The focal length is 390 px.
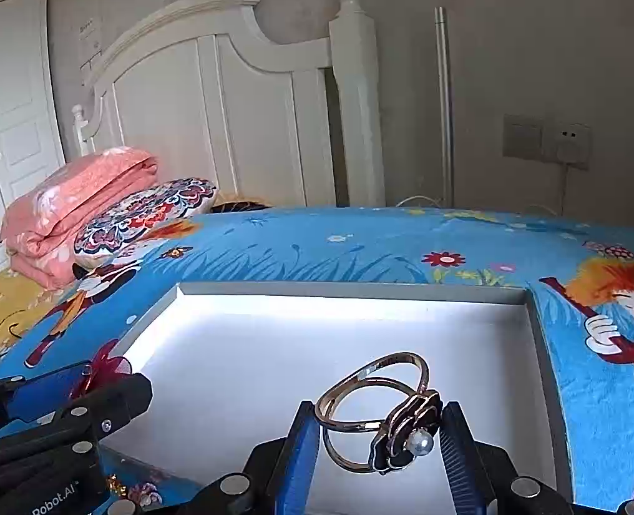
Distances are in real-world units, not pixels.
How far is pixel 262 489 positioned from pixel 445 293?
0.22m

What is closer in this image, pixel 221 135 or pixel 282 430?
pixel 282 430

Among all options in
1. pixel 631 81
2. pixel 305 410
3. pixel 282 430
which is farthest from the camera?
pixel 631 81

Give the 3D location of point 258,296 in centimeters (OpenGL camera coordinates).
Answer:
(-4.8, -3.1, -31.2)

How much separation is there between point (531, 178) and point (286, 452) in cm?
76.5

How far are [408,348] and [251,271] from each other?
21.0cm

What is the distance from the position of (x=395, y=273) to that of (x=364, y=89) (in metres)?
0.54

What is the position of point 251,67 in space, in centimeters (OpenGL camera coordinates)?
(-18.2, 48.9, -89.7)

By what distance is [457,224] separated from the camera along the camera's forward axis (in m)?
0.43

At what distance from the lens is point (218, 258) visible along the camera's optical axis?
1.476ft

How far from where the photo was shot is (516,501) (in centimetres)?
5.8

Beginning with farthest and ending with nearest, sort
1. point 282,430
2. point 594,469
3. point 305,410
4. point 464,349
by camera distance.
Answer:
point 464,349 → point 282,430 → point 594,469 → point 305,410

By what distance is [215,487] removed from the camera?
0.07 metres

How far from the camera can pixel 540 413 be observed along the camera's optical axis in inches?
6.64

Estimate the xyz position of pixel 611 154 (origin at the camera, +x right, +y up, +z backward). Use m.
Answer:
(0.542, 0.225, -0.560)

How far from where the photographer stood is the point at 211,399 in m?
0.24

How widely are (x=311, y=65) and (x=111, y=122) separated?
3.371 ft

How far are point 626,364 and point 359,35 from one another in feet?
2.42

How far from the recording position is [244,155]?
3.373ft

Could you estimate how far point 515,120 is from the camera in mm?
655

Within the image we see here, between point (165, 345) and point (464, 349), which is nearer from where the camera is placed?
point (464, 349)

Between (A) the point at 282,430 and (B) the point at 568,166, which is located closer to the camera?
(A) the point at 282,430

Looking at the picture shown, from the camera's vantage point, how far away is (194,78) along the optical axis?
1020 millimetres
